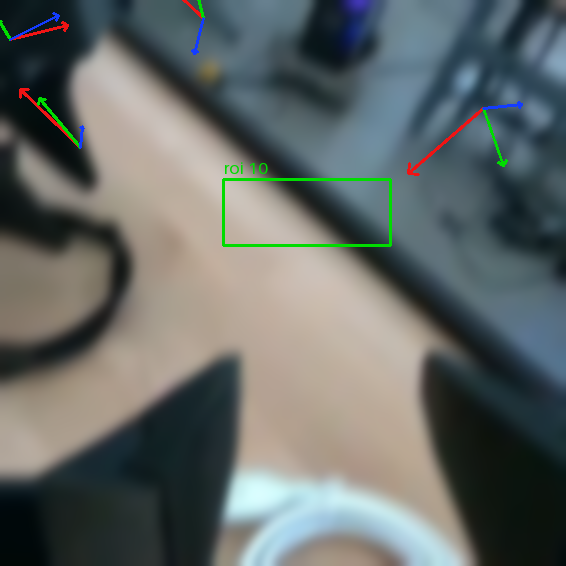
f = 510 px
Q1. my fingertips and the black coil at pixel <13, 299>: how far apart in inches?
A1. 9.0 in

